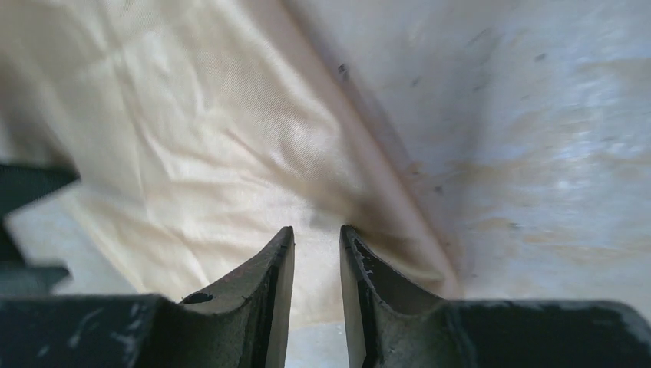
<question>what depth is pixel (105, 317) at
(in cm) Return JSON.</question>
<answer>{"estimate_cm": 3.2}</answer>
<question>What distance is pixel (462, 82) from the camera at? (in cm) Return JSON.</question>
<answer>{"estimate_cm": 10.5}</answer>
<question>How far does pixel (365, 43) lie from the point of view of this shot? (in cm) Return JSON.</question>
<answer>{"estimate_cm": 11.2}</answer>
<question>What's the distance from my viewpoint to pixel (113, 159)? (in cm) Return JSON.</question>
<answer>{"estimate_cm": 20.8}</answer>
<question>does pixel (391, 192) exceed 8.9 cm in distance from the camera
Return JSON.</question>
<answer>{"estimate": true}</answer>
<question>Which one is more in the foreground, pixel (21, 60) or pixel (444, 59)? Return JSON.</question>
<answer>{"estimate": "pixel (444, 59)"}</answer>
